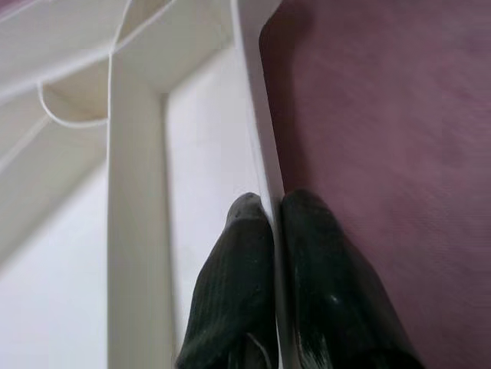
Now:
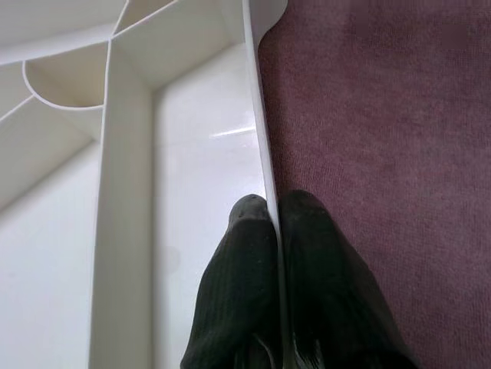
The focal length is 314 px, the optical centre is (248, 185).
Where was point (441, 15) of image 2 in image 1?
out of view
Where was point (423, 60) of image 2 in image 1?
out of view
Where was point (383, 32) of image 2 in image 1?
out of view
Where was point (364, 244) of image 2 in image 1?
[326, 109]
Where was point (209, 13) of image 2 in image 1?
out of view
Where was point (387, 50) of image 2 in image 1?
out of view
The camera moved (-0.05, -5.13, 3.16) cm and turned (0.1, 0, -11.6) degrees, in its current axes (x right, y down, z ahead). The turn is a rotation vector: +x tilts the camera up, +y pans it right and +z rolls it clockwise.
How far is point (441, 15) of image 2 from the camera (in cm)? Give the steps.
In image 1: out of view, so can't triangulate
Estimated depth ≈ 14.6 cm
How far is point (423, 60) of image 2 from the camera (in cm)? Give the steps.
In image 1: out of view, so can't triangulate
Estimated depth ≈ 14.1 cm
